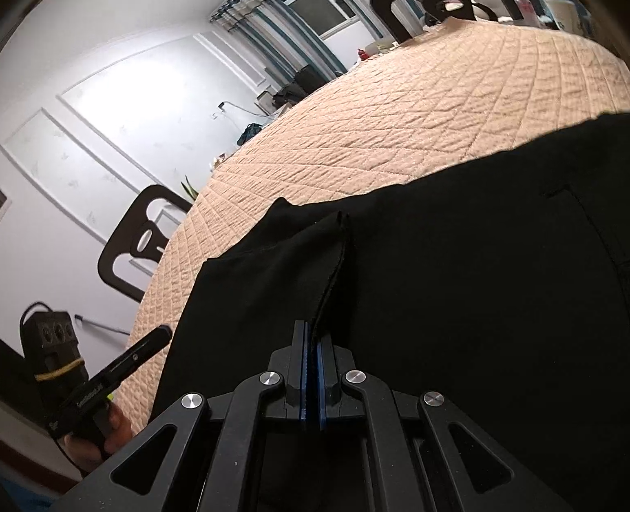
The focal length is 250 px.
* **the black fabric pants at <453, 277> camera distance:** 4 in
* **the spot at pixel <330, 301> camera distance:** 5 in
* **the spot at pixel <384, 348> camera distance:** 4 in
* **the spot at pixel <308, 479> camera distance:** 3 in
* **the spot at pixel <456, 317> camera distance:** 3 in
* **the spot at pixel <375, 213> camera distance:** 6 in
